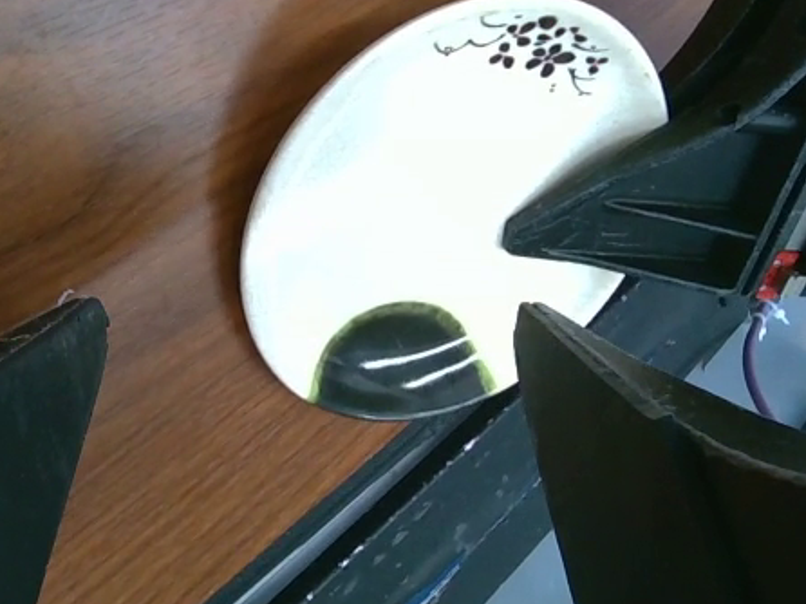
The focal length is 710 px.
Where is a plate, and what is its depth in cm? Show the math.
Pixel: (382, 292)
Endpoints: (266, 360), (643, 47)
Size in pixels = sqrt((643 - 266)^2 + (360 - 47)^2) = 490 px
True size ≈ 14.8 cm
Distance from the camera = focal length * true size / size in pixels = 710 * 14.8 / 490 = 21.4 cm
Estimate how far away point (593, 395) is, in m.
0.105
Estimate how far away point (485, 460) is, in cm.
32.6
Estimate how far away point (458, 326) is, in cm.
25.4
